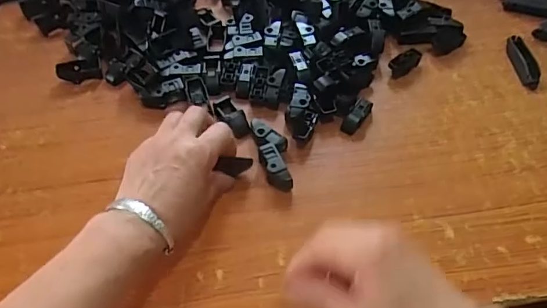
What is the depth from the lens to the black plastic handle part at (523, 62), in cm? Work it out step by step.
Opposite edges: (510, 36), (536, 88)
Actual size parallel to the image plane ≈ 6.9 cm
Apparent size = sqrt((536 - 510)^2 + (88 - 36)^2) = 58 px
Focal length ≈ 470 px
Depth = focal length * actual size / apparent size = 470 * 6.9 / 58 = 55.9 cm
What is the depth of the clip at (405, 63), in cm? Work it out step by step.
Opposite edges: (391, 75), (422, 53)
Actual size parallel to the image plane ≈ 4.5 cm
Apparent size = sqrt((422 - 391)^2 + (75 - 53)^2) = 38 px
Depth = focal length * actual size / apparent size = 470 * 4.5 / 38 = 55.7 cm
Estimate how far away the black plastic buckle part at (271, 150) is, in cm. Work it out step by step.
Opposite edges: (261, 120), (282, 190)
Actual size parallel to the image plane ≈ 7.7 cm
Apparent size = sqrt((282 - 261)^2 + (190 - 120)^2) = 73 px
Depth = focal length * actual size / apparent size = 470 * 7.7 / 73 = 49.6 cm
